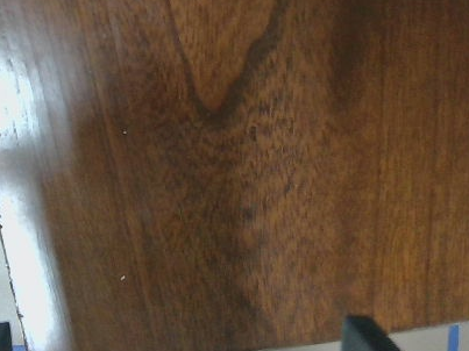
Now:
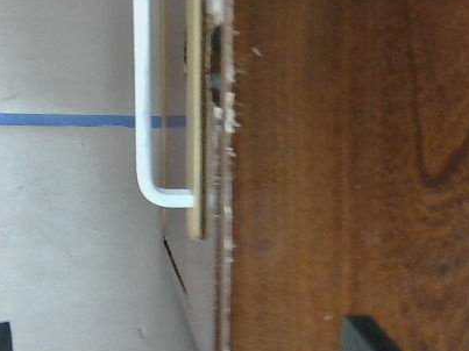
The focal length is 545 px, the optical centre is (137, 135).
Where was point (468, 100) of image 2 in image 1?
[236, 19]
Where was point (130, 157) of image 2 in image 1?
hidden
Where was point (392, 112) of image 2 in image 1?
[147, 43]
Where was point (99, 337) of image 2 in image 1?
hidden
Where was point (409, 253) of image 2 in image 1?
[204, 200]
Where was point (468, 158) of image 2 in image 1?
[251, 86]
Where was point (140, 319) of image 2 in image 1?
hidden
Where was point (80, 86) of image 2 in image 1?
out of view
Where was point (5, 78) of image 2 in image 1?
out of view
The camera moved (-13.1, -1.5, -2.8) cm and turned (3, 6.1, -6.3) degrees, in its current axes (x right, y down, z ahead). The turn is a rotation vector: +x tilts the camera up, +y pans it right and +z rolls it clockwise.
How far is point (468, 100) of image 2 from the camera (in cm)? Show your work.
In image 1: (236, 19)
Lens distortion: small
Without the rotation = (236, 19) rotated by (-3, -6.1, 6.3) degrees = (187, 58)
Parallax in x = 187 - 468 = -281 px
Pixels from centre = 187 - 137 = 50 px
Depth = (focal length · move right - pixels from centre · move ahead) / parallax = (545 · (-13.1) - 50 · (-2.8)) / (-281) = (-7139.5 - (-140)) / (-281) = -6999.5 / (-281) = 24.9 cm
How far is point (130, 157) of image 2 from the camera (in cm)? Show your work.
In image 1: hidden, so can't triangulate
Estimated depth ≈ 46.4 cm
